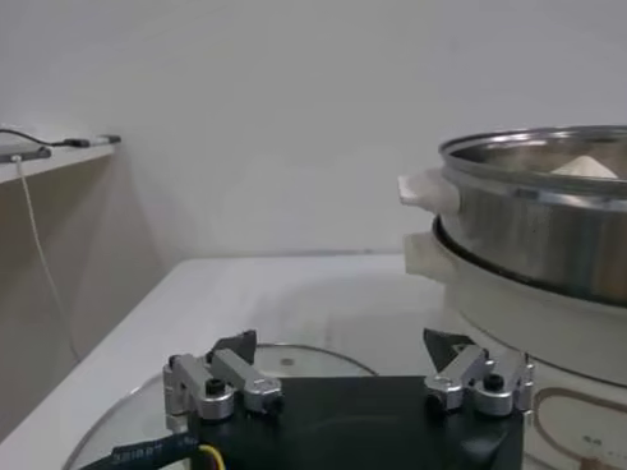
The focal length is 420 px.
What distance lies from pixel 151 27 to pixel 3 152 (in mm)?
283

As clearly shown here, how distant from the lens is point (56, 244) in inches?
30.99

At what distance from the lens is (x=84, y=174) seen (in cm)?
73.7

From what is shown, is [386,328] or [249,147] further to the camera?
[249,147]

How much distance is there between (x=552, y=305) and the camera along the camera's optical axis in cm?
26.1

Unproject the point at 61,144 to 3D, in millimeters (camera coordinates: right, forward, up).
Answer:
(-384, 642, 137)

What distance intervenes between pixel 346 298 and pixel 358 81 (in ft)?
1.080

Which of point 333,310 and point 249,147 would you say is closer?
point 333,310

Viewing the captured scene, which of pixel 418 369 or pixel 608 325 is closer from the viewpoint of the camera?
pixel 608 325

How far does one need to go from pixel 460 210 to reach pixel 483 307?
0.075m

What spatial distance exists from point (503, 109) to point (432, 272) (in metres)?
0.410

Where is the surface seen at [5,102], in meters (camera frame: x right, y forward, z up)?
(-0.522, 0.714, 0.224)

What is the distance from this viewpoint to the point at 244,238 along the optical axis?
74.5 cm

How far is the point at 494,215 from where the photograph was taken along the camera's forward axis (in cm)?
27.9

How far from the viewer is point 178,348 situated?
19.37 inches

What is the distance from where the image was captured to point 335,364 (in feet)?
1.413

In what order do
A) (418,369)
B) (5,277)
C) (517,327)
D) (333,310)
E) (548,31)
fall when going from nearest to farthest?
(517,327) < (418,369) < (333,310) < (548,31) < (5,277)

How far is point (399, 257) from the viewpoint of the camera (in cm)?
69.9

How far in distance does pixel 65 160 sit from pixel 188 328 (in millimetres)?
302

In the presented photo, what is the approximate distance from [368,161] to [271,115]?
172mm

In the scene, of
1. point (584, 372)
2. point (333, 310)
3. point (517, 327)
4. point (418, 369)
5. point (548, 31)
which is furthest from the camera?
point (548, 31)

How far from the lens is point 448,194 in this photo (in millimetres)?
318

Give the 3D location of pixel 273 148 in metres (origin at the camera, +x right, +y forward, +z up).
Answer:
(-0.064, 0.690, 0.141)
